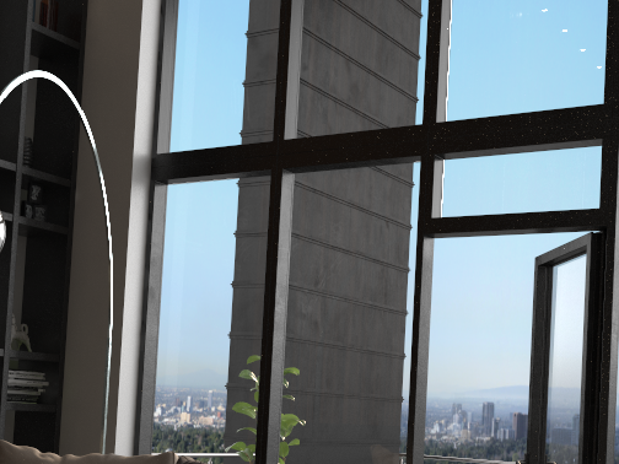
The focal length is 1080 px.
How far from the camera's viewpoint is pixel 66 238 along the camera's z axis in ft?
20.3

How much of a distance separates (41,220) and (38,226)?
6.2 inches

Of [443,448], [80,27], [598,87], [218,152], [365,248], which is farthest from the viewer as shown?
[443,448]

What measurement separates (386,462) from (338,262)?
1.06 metres

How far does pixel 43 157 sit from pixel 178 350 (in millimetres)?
1444

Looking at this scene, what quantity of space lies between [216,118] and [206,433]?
1784 mm

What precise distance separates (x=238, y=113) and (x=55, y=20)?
1.26 m

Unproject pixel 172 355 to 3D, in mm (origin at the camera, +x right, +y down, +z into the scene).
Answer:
(-780, 702, 6062)

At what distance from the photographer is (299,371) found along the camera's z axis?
18.5ft

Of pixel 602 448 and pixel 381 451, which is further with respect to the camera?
pixel 381 451

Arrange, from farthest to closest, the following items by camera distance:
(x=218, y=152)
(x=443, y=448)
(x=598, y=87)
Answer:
(x=443, y=448)
(x=218, y=152)
(x=598, y=87)

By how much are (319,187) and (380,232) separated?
44cm

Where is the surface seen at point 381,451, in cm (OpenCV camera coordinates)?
(36, 109, 532)

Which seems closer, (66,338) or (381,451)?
(381,451)

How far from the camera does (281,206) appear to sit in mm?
5751

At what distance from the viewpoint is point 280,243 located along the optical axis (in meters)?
5.72

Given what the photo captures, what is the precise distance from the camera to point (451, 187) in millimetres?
5391

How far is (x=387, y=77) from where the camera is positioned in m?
5.67

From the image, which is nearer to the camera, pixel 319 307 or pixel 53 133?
pixel 319 307

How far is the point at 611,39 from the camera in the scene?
16.5 ft

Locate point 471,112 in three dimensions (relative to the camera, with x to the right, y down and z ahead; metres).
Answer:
(0.77, -0.57, 5.41)

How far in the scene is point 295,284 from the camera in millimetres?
5735

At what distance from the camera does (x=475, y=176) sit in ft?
17.5
